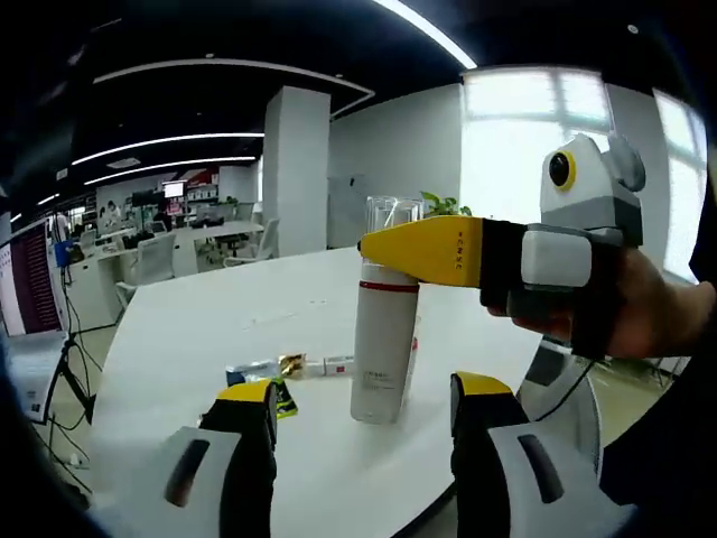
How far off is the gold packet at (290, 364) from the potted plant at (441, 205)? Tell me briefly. 0.975 meters
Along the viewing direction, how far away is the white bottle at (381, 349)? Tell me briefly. About 0.099 meters from the camera.
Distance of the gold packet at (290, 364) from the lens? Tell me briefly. 0.441 meters from the camera.
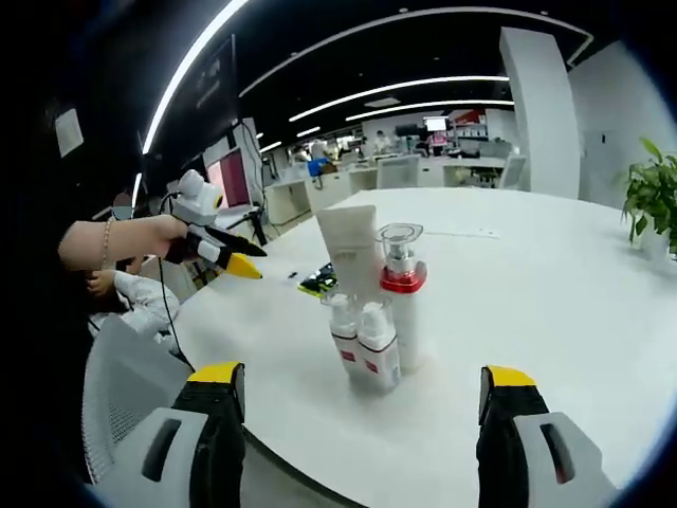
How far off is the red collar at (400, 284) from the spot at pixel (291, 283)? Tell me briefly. 0.349 meters
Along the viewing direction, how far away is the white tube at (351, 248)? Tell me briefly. About 0.207 meters from the camera.
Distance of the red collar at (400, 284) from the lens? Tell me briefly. 0.186 meters from the camera.
